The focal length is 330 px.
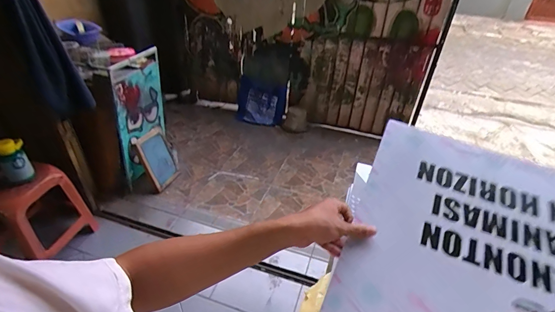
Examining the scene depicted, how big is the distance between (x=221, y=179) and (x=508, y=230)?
1.906 metres

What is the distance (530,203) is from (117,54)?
1882mm

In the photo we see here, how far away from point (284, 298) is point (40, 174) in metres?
1.276

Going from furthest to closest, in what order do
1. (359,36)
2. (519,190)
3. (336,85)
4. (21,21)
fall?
(336,85), (359,36), (21,21), (519,190)

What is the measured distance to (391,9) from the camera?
236.5 centimetres

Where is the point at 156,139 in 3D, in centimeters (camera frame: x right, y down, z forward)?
(-76.4, -10.6, 209.8)

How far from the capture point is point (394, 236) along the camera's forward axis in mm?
531

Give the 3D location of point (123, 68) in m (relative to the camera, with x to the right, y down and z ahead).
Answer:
(-0.790, -0.449, 1.702)

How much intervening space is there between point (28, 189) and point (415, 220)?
160.4cm

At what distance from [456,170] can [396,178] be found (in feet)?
0.379

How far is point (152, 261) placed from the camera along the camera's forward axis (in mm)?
415

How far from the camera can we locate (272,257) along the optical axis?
1790 millimetres

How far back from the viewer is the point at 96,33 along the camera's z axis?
176.0 cm

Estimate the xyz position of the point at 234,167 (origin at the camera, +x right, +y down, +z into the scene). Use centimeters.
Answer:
(-31.6, 8.5, 242.9)

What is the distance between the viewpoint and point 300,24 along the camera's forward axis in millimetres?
2716

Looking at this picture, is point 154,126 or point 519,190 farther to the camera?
point 154,126

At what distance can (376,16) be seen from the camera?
2.443 m

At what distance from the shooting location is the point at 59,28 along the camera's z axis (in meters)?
1.731

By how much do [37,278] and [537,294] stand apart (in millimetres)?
602

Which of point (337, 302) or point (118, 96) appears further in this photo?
point (118, 96)

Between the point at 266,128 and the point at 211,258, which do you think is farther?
the point at 266,128

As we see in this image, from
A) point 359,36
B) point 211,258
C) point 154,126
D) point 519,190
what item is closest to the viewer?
point 211,258

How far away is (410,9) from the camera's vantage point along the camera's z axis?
2315mm
